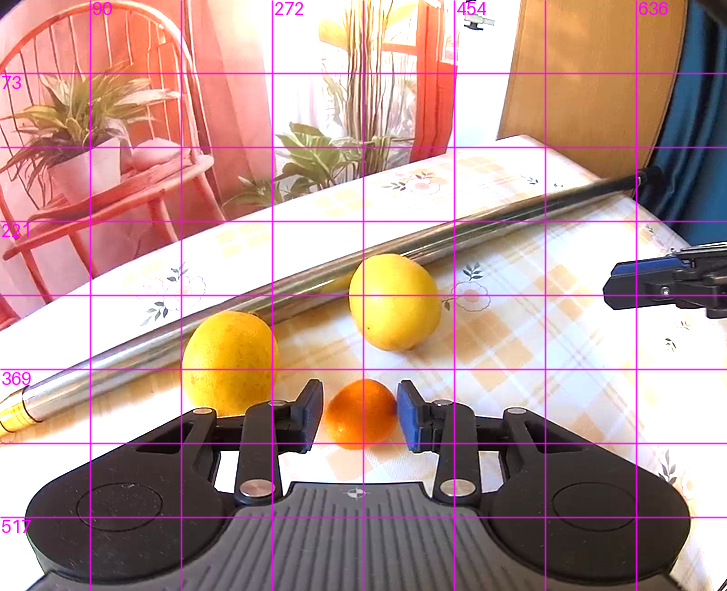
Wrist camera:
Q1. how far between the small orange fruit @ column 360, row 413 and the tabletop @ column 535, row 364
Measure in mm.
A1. From the small orange fruit @ column 360, row 413 to the tabletop @ column 535, row 364 it is 139 millimeters.

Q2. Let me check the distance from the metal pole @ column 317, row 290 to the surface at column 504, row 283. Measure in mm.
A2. Between the metal pole @ column 317, row 290 and the surface at column 504, row 283, the distance is 150 millimeters.

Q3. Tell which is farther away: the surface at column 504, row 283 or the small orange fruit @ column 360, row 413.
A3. Out of the surface at column 504, row 283 and the small orange fruit @ column 360, row 413, the one further from the camera is the surface at column 504, row 283.

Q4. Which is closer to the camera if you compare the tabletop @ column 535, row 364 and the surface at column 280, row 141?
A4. Between the surface at column 280, row 141 and the tabletop @ column 535, row 364, the nearer to the camera turns out to be the tabletop @ column 535, row 364.

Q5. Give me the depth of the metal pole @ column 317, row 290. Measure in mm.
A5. By my estimate, the metal pole @ column 317, row 290 is 222 millimeters from the camera.

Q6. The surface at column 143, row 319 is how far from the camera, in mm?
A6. The camera's distance to the surface at column 143, row 319 comes out to 235 millimeters.

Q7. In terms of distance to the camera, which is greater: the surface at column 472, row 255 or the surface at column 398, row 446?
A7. In this photo, of the surface at column 472, row 255 and the surface at column 398, row 446, the more distant one is the surface at column 472, row 255.

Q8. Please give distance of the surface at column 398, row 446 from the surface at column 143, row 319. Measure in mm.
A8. The distance separating the surface at column 398, row 446 and the surface at column 143, row 319 is roughly 214 millimeters.

